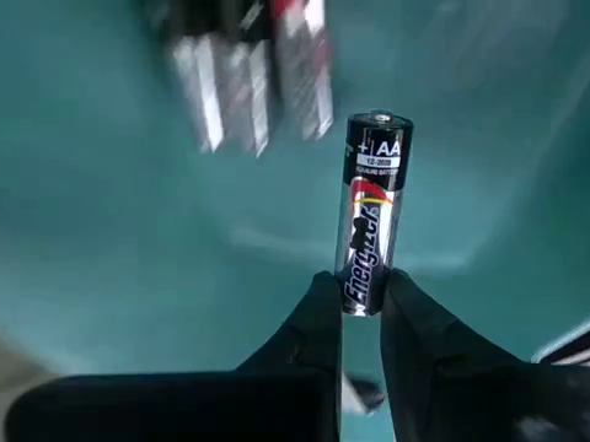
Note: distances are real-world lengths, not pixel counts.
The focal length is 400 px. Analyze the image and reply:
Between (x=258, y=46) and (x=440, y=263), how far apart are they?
116mm

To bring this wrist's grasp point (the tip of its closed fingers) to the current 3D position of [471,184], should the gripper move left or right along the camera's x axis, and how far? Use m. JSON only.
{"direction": "right", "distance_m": 0.043}

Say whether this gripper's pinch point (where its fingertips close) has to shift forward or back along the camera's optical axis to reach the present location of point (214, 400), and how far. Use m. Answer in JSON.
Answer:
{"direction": "back", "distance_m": 0.073}

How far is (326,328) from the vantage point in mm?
72

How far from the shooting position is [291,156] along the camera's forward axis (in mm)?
138

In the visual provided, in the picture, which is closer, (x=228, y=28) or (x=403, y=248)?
(x=228, y=28)

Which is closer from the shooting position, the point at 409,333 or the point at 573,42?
the point at 409,333

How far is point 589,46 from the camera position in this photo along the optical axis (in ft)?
0.300

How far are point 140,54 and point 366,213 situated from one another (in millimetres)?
82

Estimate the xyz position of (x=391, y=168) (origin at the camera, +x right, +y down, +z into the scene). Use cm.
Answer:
(2.1, -1.1, 8.4)

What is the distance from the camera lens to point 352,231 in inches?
3.58

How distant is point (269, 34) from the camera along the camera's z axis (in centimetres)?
10.6

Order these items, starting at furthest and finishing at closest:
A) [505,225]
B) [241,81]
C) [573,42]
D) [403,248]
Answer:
[403,248] > [505,225] > [241,81] > [573,42]

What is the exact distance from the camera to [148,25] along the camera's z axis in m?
0.110

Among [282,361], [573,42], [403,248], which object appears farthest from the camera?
[403,248]

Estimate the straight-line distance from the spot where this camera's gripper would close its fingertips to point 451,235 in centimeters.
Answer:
6.6

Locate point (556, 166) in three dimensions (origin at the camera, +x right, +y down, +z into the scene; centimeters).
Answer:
(8.4, -1.7, 12.1)

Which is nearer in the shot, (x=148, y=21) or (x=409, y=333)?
(x=409, y=333)

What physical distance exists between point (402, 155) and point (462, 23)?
39mm

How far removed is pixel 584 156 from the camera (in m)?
0.116

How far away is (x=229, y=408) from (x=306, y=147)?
10.8 cm

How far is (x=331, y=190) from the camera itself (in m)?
0.149

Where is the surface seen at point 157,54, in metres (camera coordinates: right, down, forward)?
(-0.039, -0.048, 0.116)

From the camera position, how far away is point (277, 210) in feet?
0.535

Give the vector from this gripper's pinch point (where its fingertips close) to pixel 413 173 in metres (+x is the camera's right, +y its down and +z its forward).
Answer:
(0.023, -0.035, 0.027)

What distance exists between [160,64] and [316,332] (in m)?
0.092
